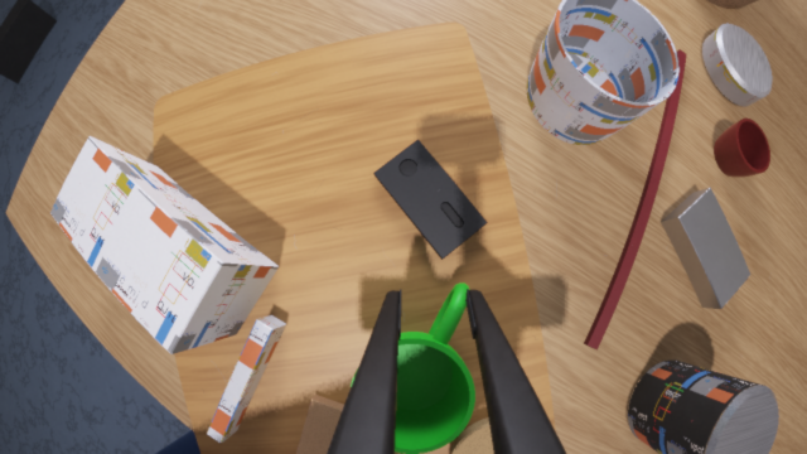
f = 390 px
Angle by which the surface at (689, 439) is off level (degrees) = 90
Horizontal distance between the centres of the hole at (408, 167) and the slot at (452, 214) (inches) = 1.8
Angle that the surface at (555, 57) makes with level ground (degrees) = 89
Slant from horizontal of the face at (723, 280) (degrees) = 0
